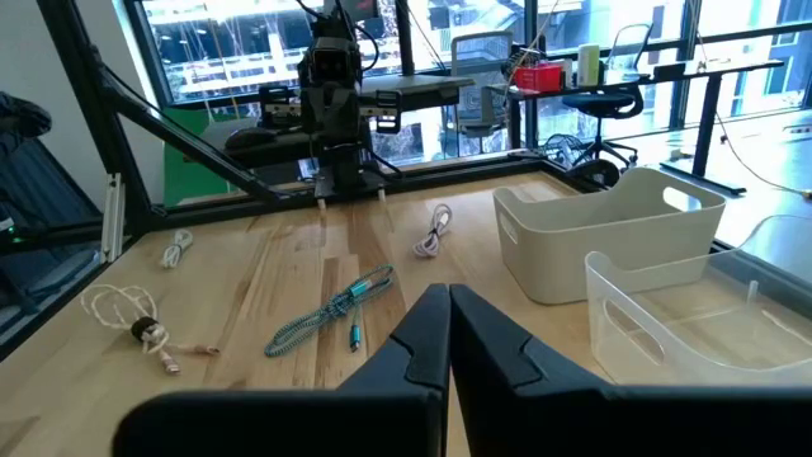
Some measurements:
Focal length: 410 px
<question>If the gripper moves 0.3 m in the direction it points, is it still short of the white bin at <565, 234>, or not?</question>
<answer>no</answer>
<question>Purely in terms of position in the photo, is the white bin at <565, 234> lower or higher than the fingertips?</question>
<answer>The white bin at <565, 234> is higher in the photo.</answer>
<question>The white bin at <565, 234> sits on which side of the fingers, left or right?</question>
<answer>It's right for the white bin at <565, 234>.</answer>
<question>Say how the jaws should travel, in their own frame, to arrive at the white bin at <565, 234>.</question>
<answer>Move the gripper 0.117 m to the right, 0.072 m down and 0.231 m forward.</answer>
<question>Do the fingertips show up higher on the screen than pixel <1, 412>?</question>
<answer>Yes.</answer>
